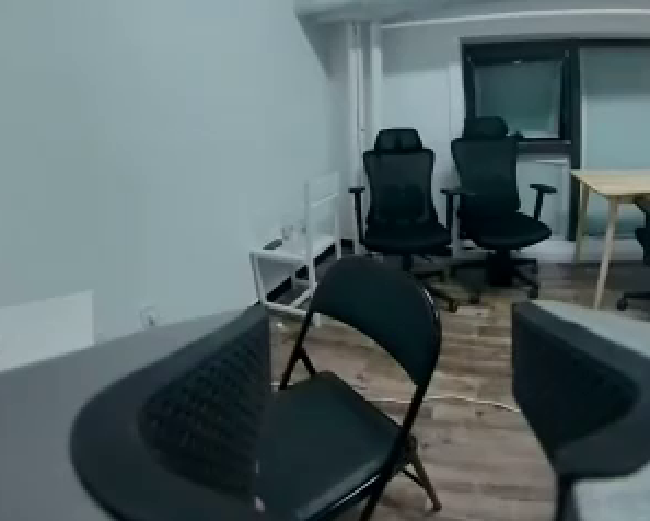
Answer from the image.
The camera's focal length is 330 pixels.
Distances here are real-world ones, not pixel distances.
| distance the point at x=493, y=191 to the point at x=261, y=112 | 1.73m |
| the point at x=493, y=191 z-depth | 2.19m |
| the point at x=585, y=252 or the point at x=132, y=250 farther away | The point at x=585, y=252 |
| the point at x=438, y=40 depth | 2.13m |
